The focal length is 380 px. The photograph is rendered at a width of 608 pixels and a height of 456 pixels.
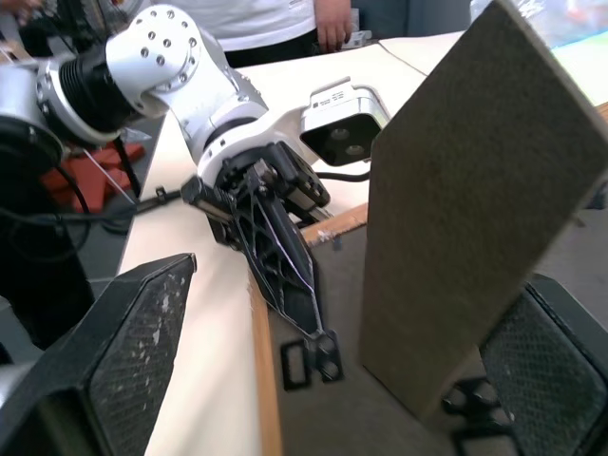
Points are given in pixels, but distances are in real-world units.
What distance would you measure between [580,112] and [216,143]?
0.174m

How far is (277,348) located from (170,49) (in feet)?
0.636

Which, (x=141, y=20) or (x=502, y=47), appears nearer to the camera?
(x=502, y=47)

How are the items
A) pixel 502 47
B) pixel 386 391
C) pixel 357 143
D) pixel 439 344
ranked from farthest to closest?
pixel 357 143, pixel 386 391, pixel 439 344, pixel 502 47

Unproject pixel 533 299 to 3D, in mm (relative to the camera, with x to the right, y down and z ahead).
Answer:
(45, 14, 71)

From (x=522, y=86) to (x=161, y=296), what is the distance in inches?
3.04

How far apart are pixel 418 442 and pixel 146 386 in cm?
8.8

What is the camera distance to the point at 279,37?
0.802 meters

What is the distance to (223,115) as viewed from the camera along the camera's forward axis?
0.232 m

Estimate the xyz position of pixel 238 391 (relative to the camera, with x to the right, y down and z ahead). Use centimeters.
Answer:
(-3.4, 9.2, 20.9)

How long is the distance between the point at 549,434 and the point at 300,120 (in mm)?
168

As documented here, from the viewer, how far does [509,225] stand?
70mm

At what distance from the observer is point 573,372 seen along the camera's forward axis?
0.061m

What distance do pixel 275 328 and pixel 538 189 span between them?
0.119m

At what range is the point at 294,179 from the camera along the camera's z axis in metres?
0.186

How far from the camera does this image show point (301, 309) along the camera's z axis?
0.513 feet

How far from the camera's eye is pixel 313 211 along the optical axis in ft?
0.719

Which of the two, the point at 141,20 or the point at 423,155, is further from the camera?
the point at 141,20

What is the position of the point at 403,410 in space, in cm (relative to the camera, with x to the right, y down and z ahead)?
(3.4, 6.1, 12.3)

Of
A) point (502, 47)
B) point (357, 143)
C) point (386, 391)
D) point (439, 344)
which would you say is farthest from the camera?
point (357, 143)

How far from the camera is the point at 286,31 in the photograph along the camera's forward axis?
2.615 feet

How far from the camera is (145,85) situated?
0.245m
